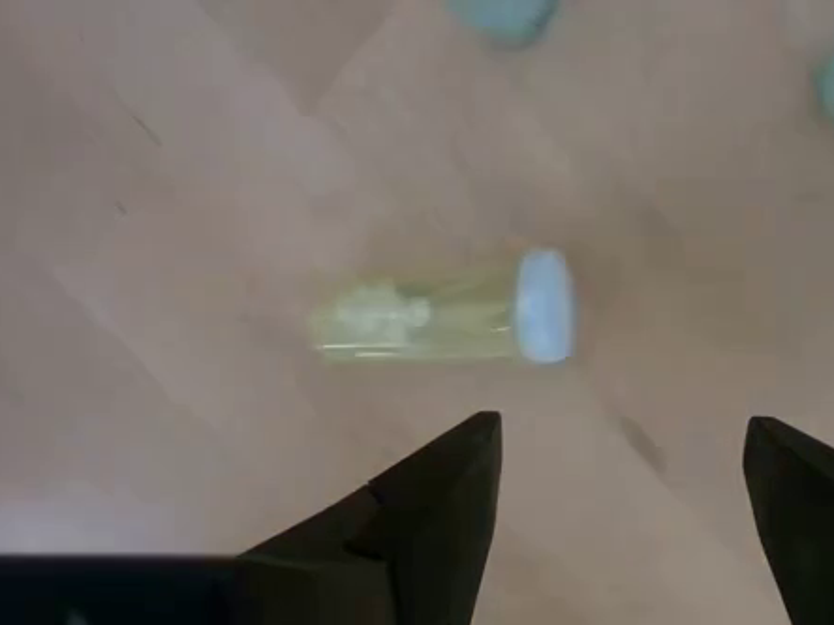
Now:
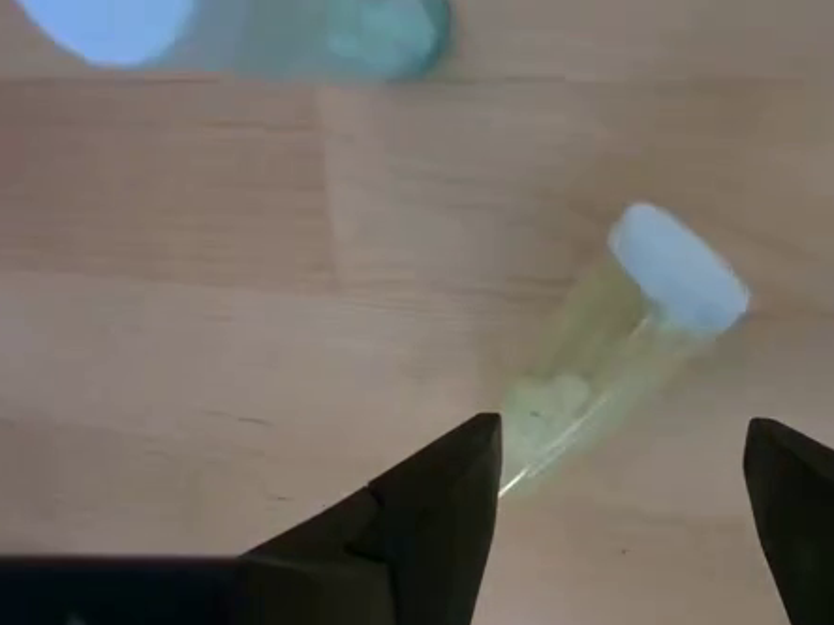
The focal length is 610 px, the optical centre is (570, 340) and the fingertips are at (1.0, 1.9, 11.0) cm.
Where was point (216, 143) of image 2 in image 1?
out of view
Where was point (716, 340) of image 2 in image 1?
[535, 365]
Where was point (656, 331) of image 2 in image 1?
[504, 332]
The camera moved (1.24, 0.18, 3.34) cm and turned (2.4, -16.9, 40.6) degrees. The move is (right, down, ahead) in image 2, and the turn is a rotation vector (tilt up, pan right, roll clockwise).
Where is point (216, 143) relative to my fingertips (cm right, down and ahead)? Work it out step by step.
Match in image 1: out of view, so can't triangulate
Depth ≈ 13.5 cm
Right of the camera = (x - centre x) × depth / focal length = (216 - 570) × 13.5 / 610 = -7.8 cm
Down from the camera = (y - centre y) × depth / focal length = (143 - 340) × 13.5 / 610 = -4.4 cm
Offset = (right, down, depth) - fingertips = (-7.8, -4.4, 13.5) - (1.0, 1.9, 11.0) = (-8.8, -6.3, 2.5) cm
Between the fingers? no
